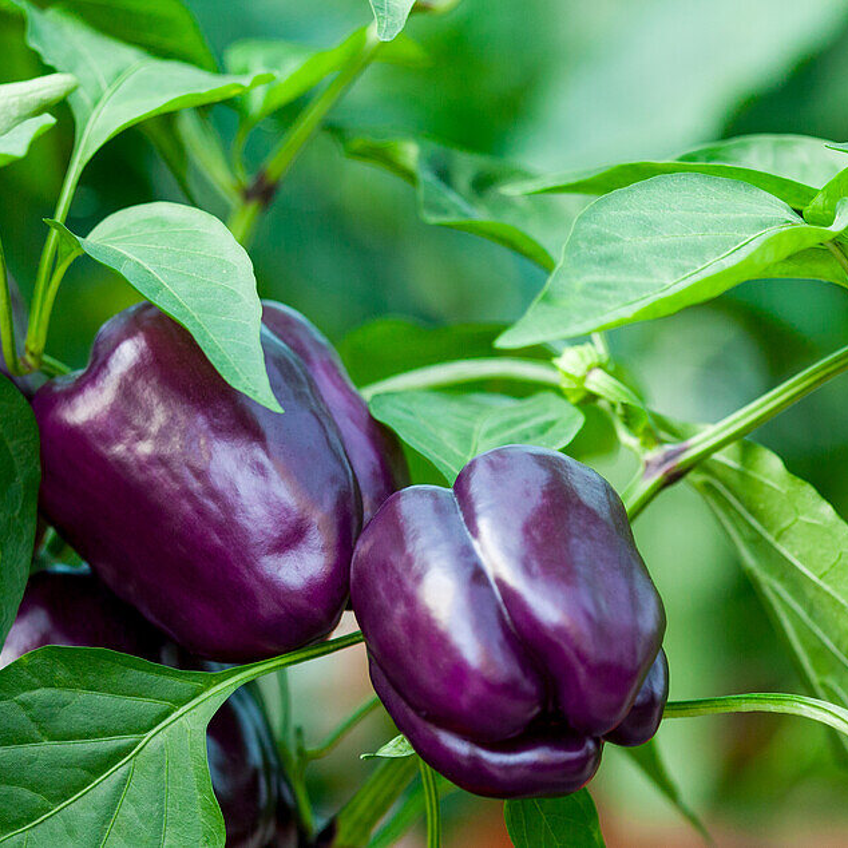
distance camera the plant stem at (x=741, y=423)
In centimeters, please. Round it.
About 39 cm

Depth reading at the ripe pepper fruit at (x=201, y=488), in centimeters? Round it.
About 36 cm

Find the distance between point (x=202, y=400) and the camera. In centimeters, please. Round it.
About 36 cm

